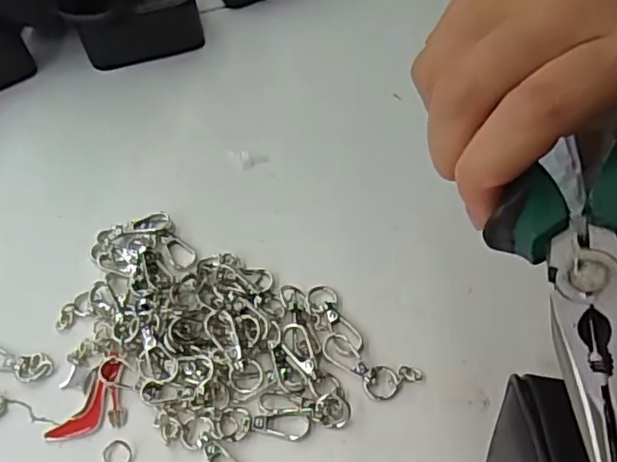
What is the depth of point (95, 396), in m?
0.277
